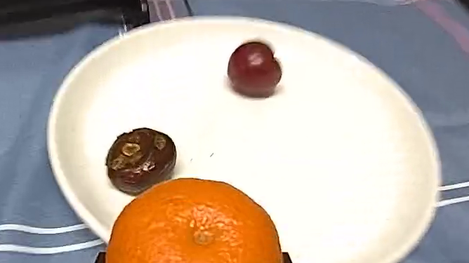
If I want to set a napkin beside the red plum on the side away from the small dark brown fruit near (x=140, y=160), which side of the red plum is that in the image, right or left?
Right

Tapping the small dark brown fruit near (x=140, y=160) on its right edge sends it which way, toward the centre or away from the centre of the image?
Away from the centre

Cropping in from just one edge, from which edge, top or bottom, would the small dark brown fruit near (x=140, y=160) survive longer than the red plum?
Top

